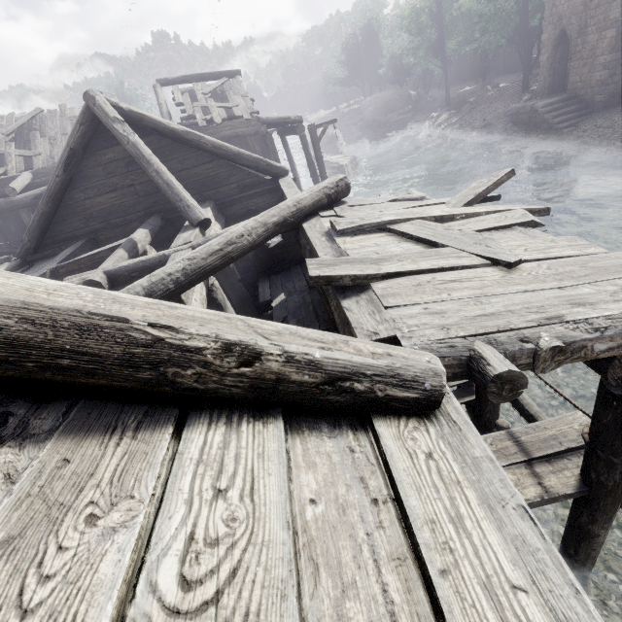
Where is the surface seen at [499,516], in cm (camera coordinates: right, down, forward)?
(80, 88, 133)

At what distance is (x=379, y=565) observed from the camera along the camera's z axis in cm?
110

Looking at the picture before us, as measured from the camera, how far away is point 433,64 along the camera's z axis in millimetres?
34969

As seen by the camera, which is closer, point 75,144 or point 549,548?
point 549,548

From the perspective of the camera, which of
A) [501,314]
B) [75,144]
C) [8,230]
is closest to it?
[501,314]

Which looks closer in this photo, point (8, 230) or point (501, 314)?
point (501, 314)

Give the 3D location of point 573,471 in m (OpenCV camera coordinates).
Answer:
(3.41, 2.09, 4.04)

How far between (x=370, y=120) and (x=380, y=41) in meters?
15.1

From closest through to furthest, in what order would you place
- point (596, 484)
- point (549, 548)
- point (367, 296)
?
1. point (549, 548)
2. point (367, 296)
3. point (596, 484)

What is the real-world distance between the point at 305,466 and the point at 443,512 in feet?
1.95

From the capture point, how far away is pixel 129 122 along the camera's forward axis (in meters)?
8.38

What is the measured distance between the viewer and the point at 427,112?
126ft

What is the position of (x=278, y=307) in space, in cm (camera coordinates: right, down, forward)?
(-98, -10, 937)

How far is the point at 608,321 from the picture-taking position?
243cm

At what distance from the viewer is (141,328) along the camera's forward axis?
1.32 meters

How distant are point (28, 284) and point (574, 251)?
15.2ft

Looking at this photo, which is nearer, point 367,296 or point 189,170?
point 367,296

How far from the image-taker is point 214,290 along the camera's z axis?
6.57 m

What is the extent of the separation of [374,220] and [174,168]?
7.34 metres

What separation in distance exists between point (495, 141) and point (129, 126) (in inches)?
1009

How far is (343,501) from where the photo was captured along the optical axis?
127 cm

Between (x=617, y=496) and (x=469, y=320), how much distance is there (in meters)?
3.39

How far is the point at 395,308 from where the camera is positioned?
2.70 metres
